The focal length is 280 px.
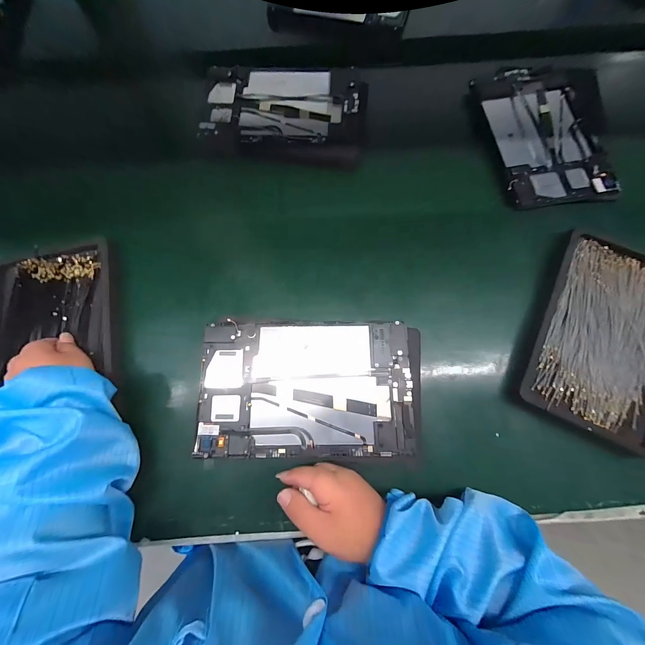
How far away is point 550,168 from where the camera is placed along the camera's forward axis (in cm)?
40.4

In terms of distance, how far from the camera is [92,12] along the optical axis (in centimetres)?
65.0

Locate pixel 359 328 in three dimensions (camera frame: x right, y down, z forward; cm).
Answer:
(4.4, 0.8, 33.7)

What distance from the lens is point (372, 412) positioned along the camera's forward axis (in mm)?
315

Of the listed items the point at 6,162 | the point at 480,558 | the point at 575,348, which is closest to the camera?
the point at 480,558

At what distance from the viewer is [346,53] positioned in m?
0.589

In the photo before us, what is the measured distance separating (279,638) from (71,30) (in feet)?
3.538

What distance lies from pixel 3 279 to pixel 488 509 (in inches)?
24.92

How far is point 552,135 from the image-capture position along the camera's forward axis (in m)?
0.421

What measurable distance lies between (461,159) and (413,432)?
0.410 meters

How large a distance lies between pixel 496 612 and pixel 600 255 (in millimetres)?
412

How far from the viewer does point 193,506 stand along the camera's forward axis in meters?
0.317

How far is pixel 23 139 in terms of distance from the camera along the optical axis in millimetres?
553

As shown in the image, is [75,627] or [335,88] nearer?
[75,627]

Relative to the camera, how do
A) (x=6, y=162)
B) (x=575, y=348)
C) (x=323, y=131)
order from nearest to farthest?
(x=575, y=348)
(x=323, y=131)
(x=6, y=162)

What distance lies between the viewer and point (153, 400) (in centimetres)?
36.8

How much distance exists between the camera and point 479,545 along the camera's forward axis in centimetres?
23.9

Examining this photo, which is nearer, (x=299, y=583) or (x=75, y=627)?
(x=75, y=627)

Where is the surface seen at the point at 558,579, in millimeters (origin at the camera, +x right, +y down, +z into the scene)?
(183, 199, 218)

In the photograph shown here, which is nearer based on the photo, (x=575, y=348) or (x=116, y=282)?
(x=575, y=348)

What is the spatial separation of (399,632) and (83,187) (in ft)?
3.029

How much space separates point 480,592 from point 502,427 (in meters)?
0.165

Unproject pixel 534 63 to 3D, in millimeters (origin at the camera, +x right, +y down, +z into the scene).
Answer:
(338, -412, 448)
